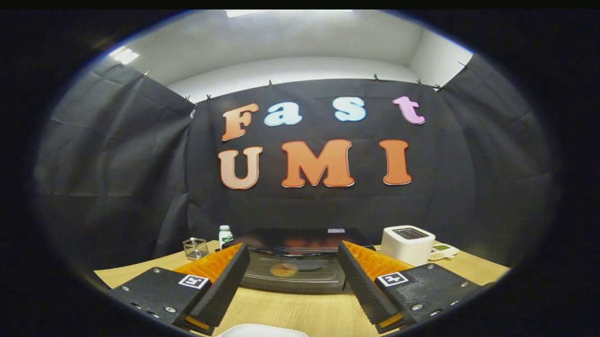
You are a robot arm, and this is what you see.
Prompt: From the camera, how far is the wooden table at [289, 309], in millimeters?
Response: about 252 mm

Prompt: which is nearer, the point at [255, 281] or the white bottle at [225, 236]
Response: the point at [255, 281]

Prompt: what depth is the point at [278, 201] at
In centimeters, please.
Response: about 90.5 cm

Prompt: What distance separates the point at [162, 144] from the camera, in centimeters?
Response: about 87.6 cm

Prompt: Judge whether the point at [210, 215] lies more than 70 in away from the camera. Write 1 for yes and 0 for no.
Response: 0

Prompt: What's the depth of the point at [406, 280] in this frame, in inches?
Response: about 2.5 in

